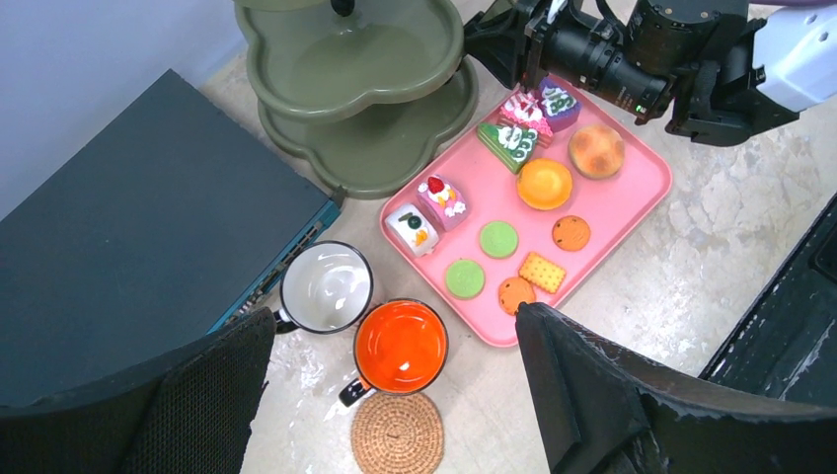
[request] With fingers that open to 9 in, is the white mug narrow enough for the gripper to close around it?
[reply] yes
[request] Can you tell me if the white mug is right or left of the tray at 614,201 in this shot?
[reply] left
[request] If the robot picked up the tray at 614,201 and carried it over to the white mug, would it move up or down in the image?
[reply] down
